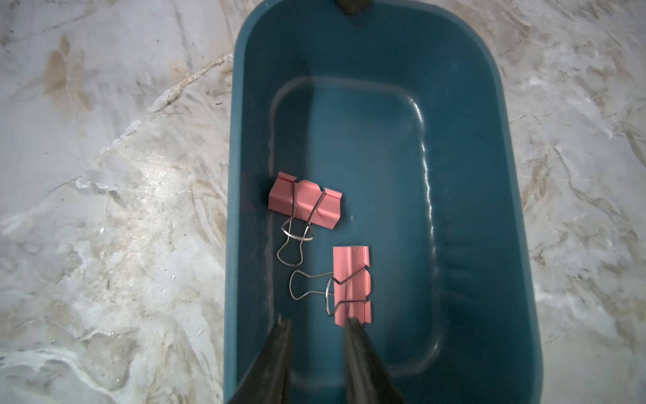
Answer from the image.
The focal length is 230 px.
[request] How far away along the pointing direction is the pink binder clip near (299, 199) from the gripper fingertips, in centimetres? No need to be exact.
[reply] 8 cm.
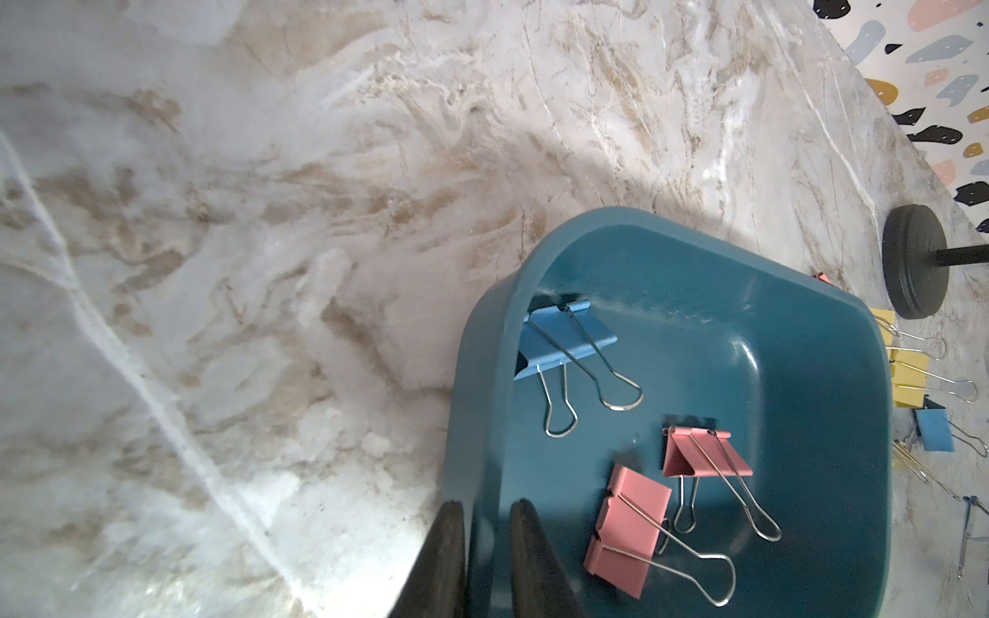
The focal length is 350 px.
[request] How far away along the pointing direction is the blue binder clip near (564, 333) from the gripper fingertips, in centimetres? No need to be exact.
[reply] 7 cm.
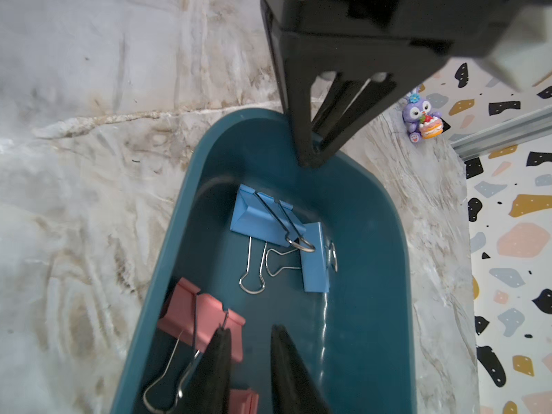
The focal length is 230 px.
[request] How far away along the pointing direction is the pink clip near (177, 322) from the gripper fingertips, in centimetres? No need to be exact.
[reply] 2 cm.
